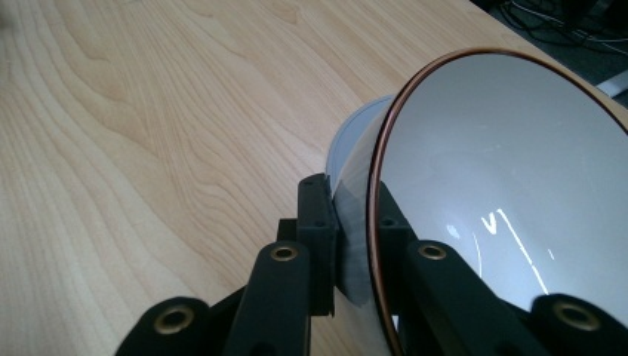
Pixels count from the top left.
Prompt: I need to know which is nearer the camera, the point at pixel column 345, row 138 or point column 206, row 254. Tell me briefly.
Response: That would be point column 206, row 254.

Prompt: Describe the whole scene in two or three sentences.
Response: A black two-fingered gripper is over a light wood-grain table, with its fingers on either side of the wall of a pale, glossy bowl with a brown rim. A pale, rounded object is partly visible behind the bowl. Some dark cables can be seen beyond the table in the top right corner.

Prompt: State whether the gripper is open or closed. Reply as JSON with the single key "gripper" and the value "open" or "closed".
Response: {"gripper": "closed"}

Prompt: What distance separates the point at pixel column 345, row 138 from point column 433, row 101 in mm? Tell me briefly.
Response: I get 104 millimetres.

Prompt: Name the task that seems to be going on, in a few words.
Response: Picking up or placing a bowl

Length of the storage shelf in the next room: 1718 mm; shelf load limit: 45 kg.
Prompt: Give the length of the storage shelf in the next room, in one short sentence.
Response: The storage shelf in the next room is 1718 mm long.

